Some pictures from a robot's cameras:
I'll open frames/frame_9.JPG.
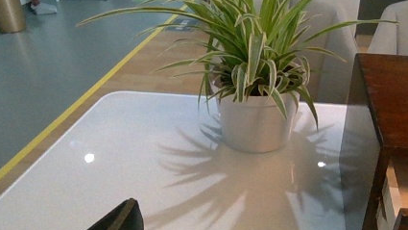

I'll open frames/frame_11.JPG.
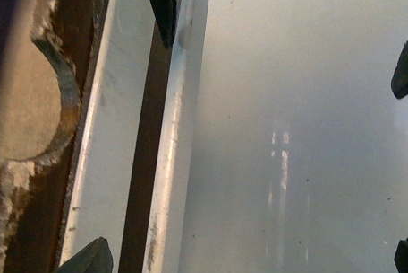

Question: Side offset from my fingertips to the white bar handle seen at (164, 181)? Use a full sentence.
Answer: The left-right offset of the white bar handle seen at (164, 181) with respect to the end effector is 2.7 cm to the left.

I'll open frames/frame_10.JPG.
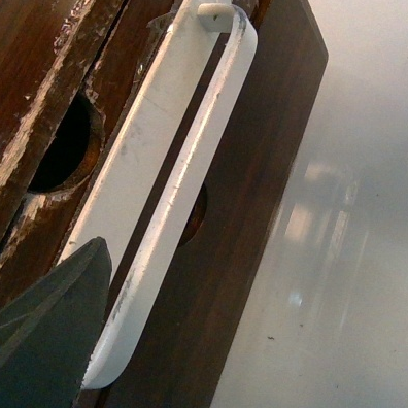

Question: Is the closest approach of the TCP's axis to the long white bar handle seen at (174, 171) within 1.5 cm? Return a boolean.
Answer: False

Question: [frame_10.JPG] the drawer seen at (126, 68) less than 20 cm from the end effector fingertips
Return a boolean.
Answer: True

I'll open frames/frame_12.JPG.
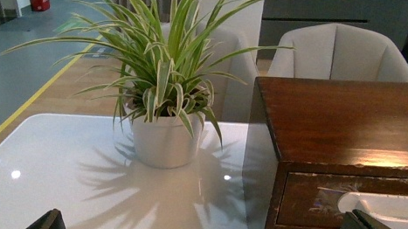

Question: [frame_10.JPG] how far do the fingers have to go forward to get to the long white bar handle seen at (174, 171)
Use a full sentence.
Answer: The fingertips would draw even with the long white bar handle seen at (174, 171) after a forward move of 5.7 cm.

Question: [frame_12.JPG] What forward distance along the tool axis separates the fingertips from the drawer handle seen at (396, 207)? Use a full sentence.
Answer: The gripper's remaining advance to be level with the drawer handle seen at (396, 207) is 21.7 cm.

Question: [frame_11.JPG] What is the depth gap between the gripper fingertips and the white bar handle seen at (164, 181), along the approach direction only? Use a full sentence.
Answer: In the gripper's forward direction, the gap from the tips to the white bar handle seen at (164, 181) measures 1.9 cm.

